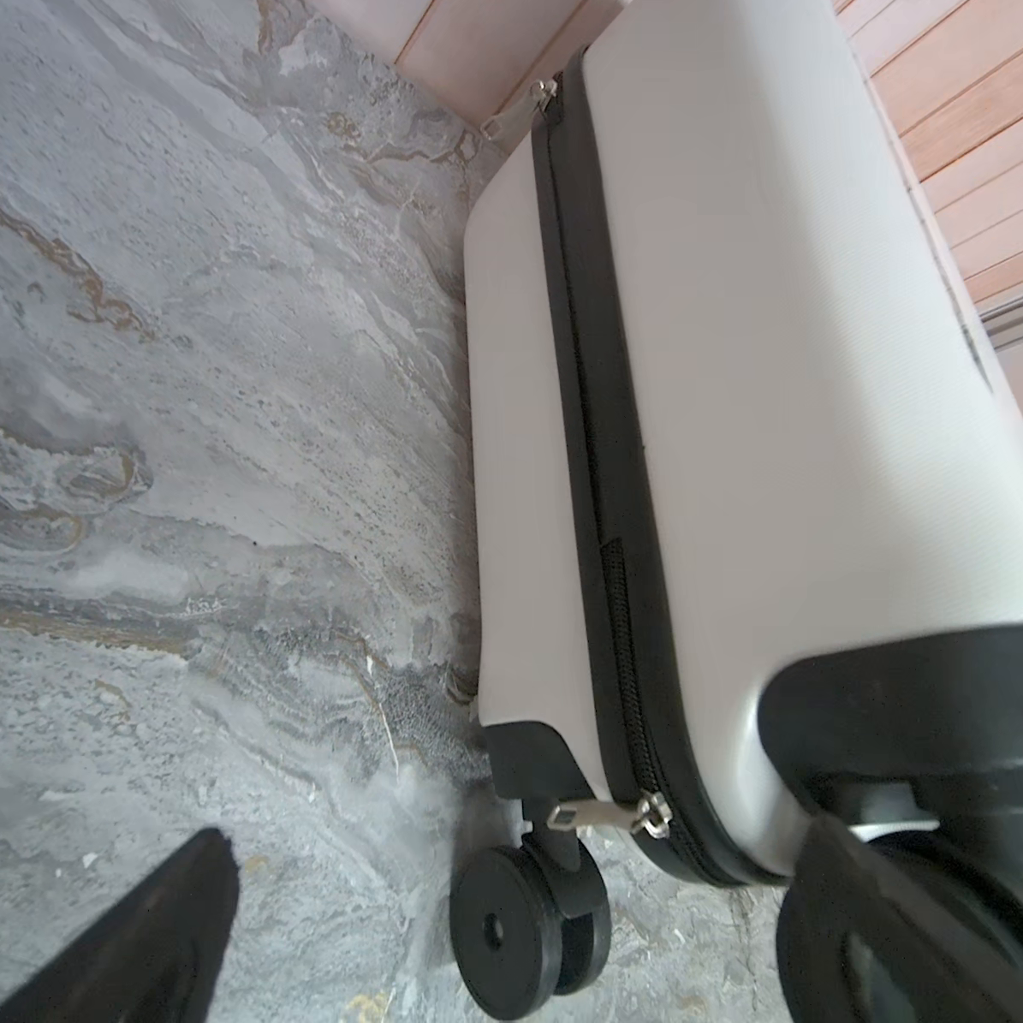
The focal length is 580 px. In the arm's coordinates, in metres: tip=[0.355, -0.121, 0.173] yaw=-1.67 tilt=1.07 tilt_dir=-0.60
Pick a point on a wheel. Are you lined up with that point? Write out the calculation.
Wheel: at (501, 913)
Where the gripper would land if lowered straight down: (213, 827)
Gap right in the image: about 0.100 m
Gap up in the image: about -0.031 m
Image right, in the arm's axes = (cos(yaw), sin(yaw)) = (cos(-1.67), sin(-1.67)) = (-0.099, -0.995)
Image up, in the arm's axes = (-sin(yaw), cos(yaw)) = (0.995, -0.099)
Move = gap right * image right + gap up * image up = 0.100 * (-0.099, -0.995) + (-0.031) * (0.995, -0.099) = (-0.041, -0.096) m
Goal = tip + move = (0.355, -0.121) + (-0.041, -0.096) = (0.314, -0.217) m
Distance to move = sqrt((-0.041)^2 + (-0.096)^2) = 0.104 m
Lined up (within 0.02 m)? 0.104 >= 0.02, so no
